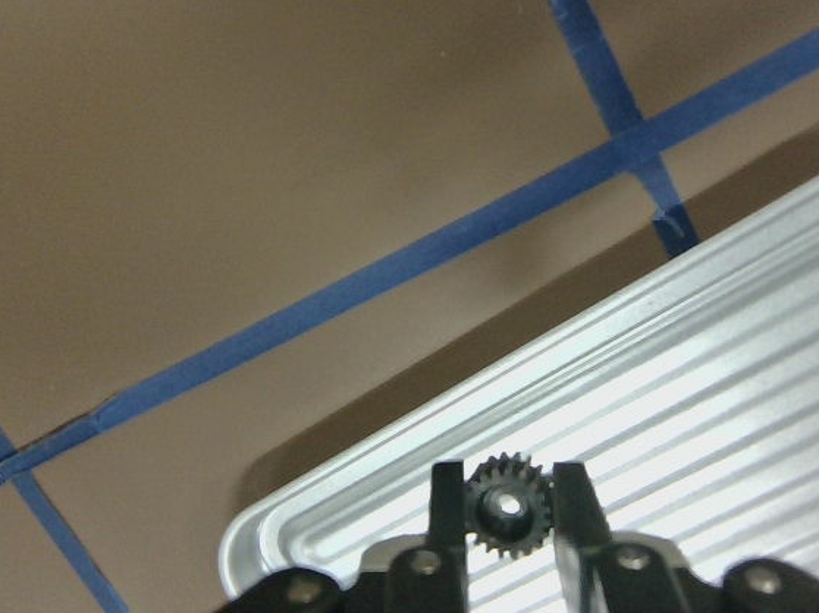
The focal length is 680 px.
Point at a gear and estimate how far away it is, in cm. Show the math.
Position in the image: (508, 518)
Endpoints: (507, 455), (510, 554)
Size in pixels = √((510 - 507)² + (554 - 455)²) = 99 px
Real size ≈ 2.3 cm
Depth = focal length × real size / size in pixels = 680 × 2.3 / 99 = 15.8 cm
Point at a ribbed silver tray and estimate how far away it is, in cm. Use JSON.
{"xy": [737, 399], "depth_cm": 20.6}
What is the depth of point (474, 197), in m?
0.202
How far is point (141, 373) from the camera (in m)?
0.231
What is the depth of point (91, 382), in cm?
23.4
